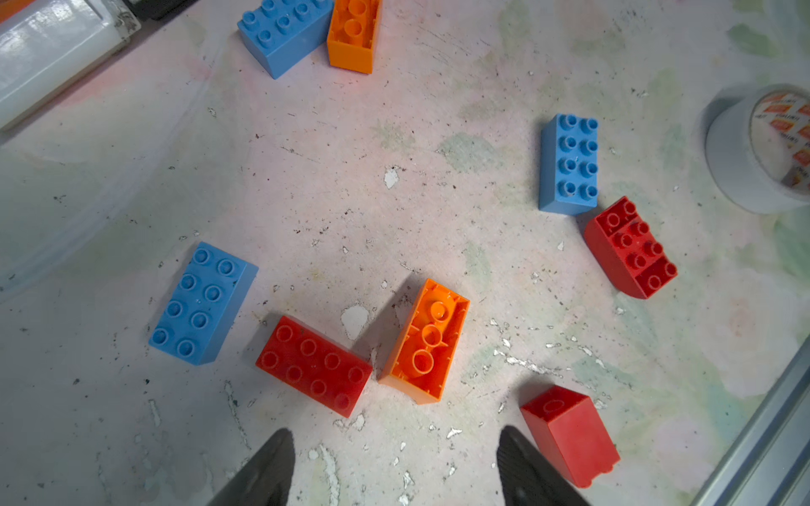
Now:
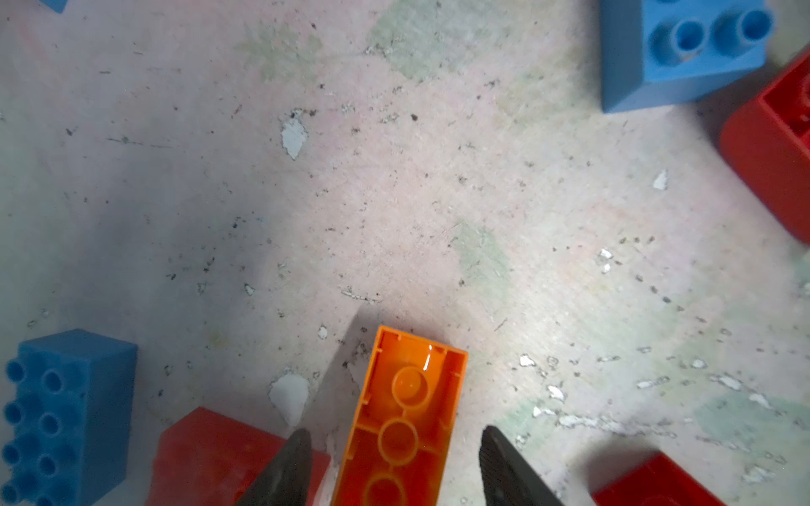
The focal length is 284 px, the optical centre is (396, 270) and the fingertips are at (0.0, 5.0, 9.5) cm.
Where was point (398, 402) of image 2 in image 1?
[433, 317]
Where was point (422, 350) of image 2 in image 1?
[446, 296]
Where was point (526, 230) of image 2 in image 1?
[500, 254]
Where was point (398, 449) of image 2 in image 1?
[432, 339]
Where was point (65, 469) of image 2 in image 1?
[208, 326]
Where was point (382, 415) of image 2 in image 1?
[424, 323]
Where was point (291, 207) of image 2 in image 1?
[381, 212]
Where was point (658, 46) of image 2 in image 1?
[560, 188]
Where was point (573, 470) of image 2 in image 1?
[511, 391]
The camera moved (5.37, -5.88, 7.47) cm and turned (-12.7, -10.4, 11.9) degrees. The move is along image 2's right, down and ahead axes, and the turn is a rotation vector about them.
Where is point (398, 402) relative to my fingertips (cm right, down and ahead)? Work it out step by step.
Match in image 1: (433, 317)
Lens distortion: small
Without the rotation = (433, 317) rotated by (12.7, 10.4, -11.9) degrees = (489, 240)
Disparity in y = 240 − 402 = -162 px
Pixels from centre = 240 − 270 = -30 px
Depth = (focal length × move down − pixels from centre × move ahead) / disparity = (284 × (-5.88) − (-30) × 7.47) / (-162) = (-1669.92 − (-224.1)) / (-162) = -1445.82 / (-162) = 8.9 cm
Right of the camera ≈ 0.1 cm
Down from the camera ≈ 3.9 cm
From the fingertips = (right, down, depth) − fingertips = (0.1, 3.9, 8.9) − (0.0, 5.0, 9.5) = (0.1, -1.1, -0.6) cm
Between the fingers? maybe
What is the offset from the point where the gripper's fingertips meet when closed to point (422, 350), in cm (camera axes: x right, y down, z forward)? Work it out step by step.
Match in image 1: (446, 296)
Lens distortion: small
Without the rotation = (446, 296) rotated by (12.7, 10.4, -11.9) degrees = (500, 216)
Disparity in y = 216 − 350 = -134 px
Pixels from centre = 216 − 270 = -54 px
Depth = (focal length × move down − pixels from centre × move ahead) / disparity = (284 × (-5.88) − (-54) × 7.47) / (-134) = (-1669.92 − (-403.38)) / (-134) = -1266.54 / (-134) = 9.5 cm
Right of the camera ≈ 0.9 cm
Down from the camera ≈ 2.5 cm
From the fingertips = (right, down, depth) − fingertips = (0.9, 2.5, 9.5) − (0.0, 5.0, 9.5) = (0.9, -2.5, 0.0) cm
Between the fingers? no
